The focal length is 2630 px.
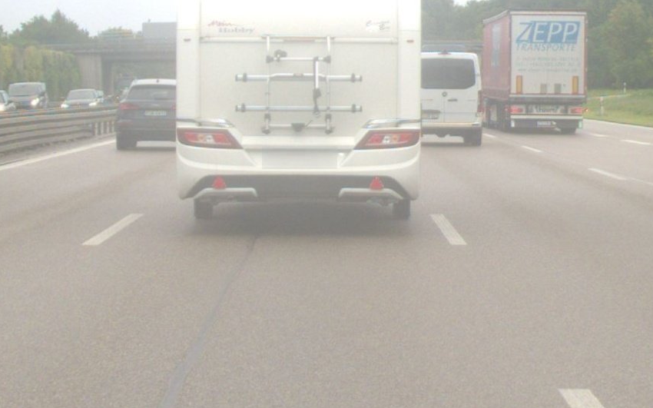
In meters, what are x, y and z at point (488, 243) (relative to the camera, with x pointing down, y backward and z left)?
(0.37, -25.05, -1.54)

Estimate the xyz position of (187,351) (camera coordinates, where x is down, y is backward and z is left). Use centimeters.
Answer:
(83, -1504, 79)

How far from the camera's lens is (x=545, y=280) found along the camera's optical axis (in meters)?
20.1

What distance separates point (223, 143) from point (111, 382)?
37.8ft

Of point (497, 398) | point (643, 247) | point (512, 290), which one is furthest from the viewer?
point (643, 247)

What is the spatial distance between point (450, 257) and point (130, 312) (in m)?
6.22

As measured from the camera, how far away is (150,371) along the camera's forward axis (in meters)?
14.1

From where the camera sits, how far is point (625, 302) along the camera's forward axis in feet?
60.4

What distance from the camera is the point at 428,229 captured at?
2737 cm

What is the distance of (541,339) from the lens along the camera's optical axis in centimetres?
1571

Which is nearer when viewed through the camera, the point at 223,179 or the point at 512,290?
the point at 512,290

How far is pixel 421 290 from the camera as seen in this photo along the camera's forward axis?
63.3 feet

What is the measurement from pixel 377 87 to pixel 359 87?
168 millimetres

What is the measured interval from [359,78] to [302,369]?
1075 cm

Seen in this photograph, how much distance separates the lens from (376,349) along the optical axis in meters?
15.1

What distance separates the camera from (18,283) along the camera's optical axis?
64.6ft

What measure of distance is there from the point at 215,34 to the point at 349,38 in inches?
50.1

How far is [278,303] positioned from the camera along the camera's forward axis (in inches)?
727

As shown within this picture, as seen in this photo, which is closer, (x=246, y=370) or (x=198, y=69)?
(x=246, y=370)

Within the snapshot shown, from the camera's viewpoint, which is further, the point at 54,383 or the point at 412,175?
the point at 412,175

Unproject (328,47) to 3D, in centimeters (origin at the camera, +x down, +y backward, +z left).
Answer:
(-148, -2496, -2)

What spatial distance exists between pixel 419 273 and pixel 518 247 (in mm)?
3696

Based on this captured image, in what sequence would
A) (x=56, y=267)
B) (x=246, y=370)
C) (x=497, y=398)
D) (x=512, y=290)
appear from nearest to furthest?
(x=497, y=398)
(x=246, y=370)
(x=512, y=290)
(x=56, y=267)
